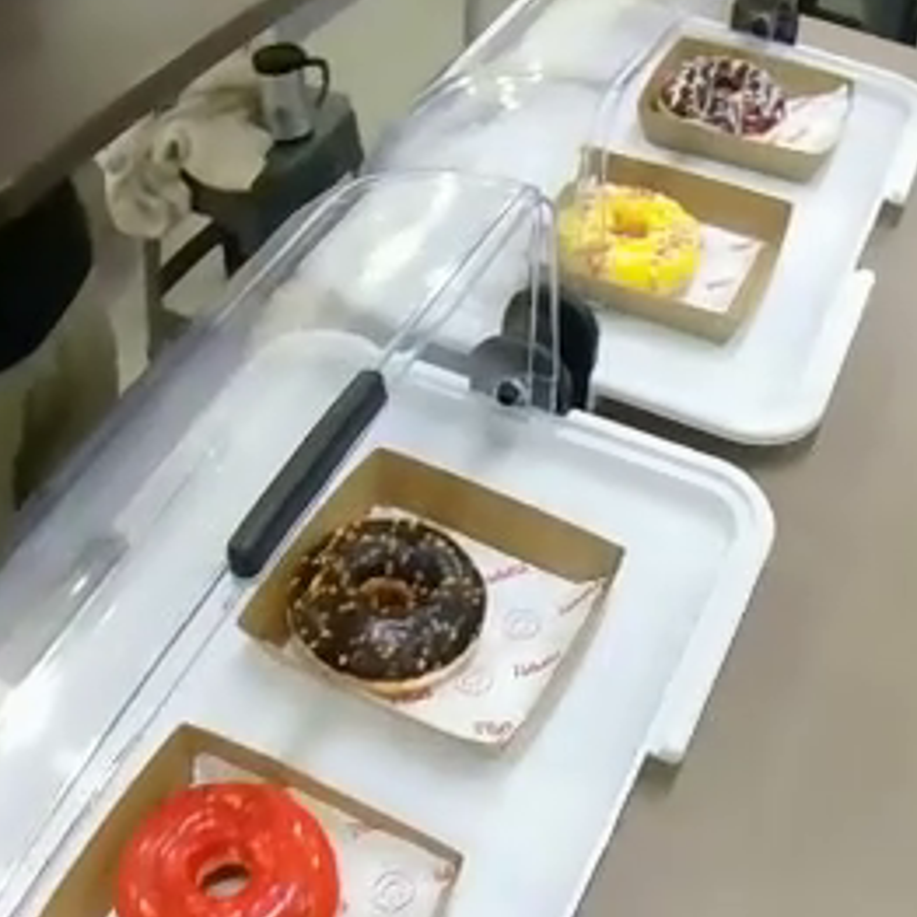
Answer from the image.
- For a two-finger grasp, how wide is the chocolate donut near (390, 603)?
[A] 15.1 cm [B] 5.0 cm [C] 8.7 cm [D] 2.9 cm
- C
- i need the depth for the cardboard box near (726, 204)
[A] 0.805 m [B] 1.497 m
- A
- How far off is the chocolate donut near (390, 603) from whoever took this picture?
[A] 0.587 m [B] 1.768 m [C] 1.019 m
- A
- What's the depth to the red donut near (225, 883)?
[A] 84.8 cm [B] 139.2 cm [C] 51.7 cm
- C
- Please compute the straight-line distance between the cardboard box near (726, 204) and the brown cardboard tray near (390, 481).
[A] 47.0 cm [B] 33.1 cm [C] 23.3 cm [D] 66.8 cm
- B
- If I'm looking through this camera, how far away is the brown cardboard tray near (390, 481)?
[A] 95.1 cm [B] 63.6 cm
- B
